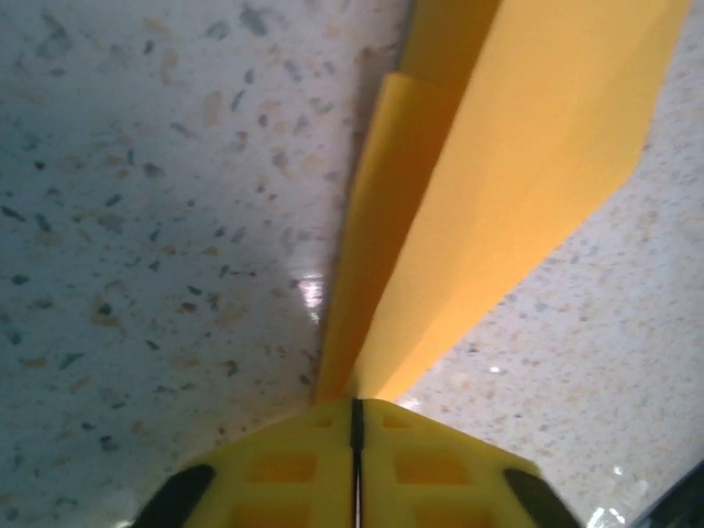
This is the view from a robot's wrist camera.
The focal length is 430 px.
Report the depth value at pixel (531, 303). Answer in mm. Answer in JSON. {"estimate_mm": 129}
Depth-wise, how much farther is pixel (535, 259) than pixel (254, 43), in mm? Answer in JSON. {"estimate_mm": 54}
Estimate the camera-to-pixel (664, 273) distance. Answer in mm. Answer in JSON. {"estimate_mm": 171}
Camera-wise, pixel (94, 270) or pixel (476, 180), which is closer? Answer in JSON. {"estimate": "pixel (94, 270)"}
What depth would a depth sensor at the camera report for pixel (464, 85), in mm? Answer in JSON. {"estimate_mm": 80}
